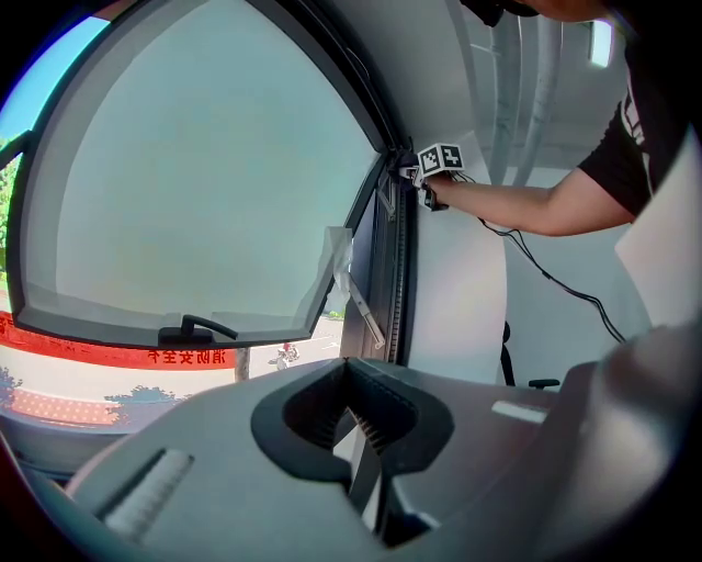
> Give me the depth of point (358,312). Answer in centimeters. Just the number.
53.3
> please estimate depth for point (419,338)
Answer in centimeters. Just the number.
43.7
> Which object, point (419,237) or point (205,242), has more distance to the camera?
point (419,237)
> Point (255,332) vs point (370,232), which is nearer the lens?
point (255,332)
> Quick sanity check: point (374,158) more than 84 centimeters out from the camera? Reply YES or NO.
NO.
